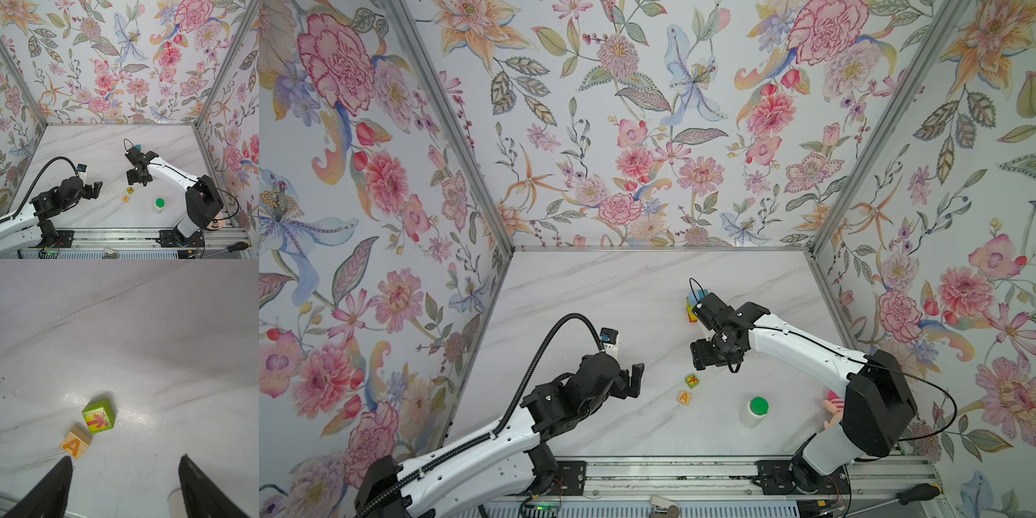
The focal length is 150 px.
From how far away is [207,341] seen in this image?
150mm

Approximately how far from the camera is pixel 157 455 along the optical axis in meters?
0.197

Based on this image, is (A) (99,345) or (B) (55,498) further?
(A) (99,345)

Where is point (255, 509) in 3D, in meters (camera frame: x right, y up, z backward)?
(0.172, -0.154, -0.211)

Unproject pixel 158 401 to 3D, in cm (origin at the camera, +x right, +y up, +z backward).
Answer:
(3.4, -1.4, -17.3)

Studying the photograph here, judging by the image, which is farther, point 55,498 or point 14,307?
point 14,307

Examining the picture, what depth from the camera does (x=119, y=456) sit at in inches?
7.94

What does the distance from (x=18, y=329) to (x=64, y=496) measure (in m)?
0.168

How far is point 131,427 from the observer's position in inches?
7.35

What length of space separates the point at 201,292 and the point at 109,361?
4.39 inches

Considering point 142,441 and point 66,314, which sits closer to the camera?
point 66,314

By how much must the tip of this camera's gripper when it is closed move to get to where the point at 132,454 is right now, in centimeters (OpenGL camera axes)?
(0.9, -3.7, -10.3)

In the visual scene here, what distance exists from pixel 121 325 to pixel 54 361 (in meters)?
0.088

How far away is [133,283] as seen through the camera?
0.453ft

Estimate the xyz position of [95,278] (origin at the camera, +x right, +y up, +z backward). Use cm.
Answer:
(-3.3, 10.2, -13.9)

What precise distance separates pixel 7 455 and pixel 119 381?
20.8 centimetres

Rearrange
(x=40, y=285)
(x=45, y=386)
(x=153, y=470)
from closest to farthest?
(x=40, y=285), (x=45, y=386), (x=153, y=470)

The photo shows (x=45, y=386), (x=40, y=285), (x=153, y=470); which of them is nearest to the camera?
(x=40, y=285)

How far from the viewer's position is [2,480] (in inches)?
9.23

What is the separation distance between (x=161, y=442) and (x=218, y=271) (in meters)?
0.180

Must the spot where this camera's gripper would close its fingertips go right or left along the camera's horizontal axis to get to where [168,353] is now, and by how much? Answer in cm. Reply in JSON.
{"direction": "right", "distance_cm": 4.6}

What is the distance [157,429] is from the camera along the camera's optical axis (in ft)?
0.607

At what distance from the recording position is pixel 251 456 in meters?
0.186

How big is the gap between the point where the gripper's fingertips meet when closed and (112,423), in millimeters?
75

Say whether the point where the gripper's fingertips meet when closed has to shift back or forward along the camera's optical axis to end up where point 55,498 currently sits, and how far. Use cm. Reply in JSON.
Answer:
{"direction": "back", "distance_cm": 1.9}

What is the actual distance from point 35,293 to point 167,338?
147 millimetres

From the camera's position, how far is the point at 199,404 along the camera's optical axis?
0.171 meters
